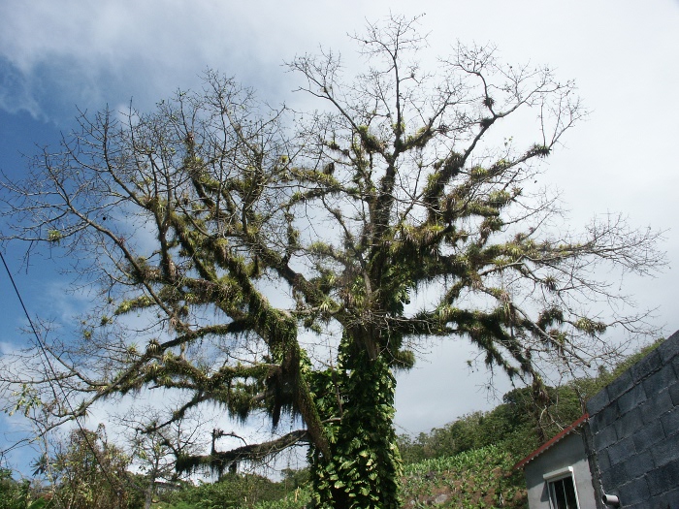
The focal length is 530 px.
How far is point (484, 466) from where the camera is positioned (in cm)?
2211

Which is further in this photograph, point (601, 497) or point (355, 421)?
point (355, 421)

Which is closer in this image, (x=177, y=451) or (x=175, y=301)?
(x=175, y=301)

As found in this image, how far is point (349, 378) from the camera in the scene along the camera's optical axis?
1070 cm

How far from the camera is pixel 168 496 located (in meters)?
21.2

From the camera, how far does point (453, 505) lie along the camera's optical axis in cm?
1797

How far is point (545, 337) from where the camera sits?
9992 mm

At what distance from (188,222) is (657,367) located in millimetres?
7854

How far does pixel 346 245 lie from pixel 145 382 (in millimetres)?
4929

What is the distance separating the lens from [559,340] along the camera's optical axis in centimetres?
990

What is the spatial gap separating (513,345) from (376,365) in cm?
282

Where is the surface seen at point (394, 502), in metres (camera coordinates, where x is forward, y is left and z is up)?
(9.84, -1.02, -4.62)

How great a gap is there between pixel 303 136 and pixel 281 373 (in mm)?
4463

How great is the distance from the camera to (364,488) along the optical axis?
31.5ft

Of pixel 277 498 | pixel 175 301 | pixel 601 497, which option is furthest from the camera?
pixel 277 498

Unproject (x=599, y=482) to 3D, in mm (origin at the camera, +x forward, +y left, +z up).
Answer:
(4051, -1993, -1745)

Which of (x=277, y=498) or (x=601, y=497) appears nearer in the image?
(x=601, y=497)

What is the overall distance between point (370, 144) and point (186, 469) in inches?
330

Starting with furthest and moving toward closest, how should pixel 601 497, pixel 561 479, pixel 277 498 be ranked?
pixel 277 498
pixel 561 479
pixel 601 497

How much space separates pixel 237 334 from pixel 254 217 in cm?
219

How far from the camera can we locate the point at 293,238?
10.9 meters

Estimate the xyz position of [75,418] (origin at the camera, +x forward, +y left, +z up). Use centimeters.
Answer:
(873, 436, -270)

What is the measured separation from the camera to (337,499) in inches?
388
